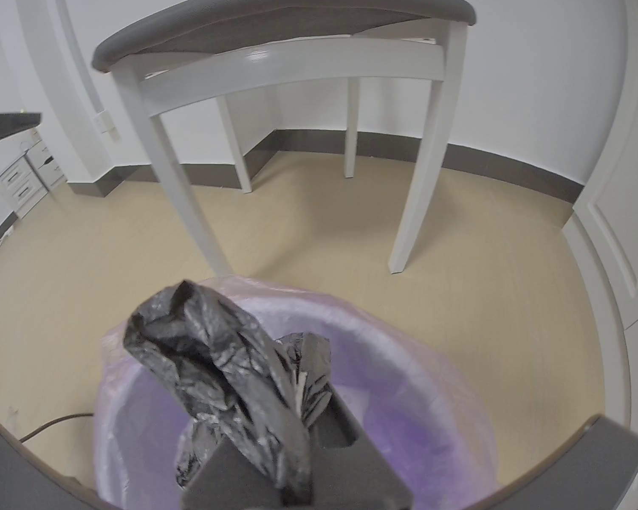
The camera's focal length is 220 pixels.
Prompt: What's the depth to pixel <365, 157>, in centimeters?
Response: It's 76.2 centimeters away.

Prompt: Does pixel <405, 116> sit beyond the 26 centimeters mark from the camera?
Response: Yes

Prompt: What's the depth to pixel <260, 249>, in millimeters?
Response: Somewhere near 505 millimeters.

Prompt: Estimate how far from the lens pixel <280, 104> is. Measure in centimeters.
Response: Estimated at 68.6 centimeters.

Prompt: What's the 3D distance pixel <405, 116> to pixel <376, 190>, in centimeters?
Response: I'd say 28.3 centimeters.

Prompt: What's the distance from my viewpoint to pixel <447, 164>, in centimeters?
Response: Close to 70.2 centimeters.

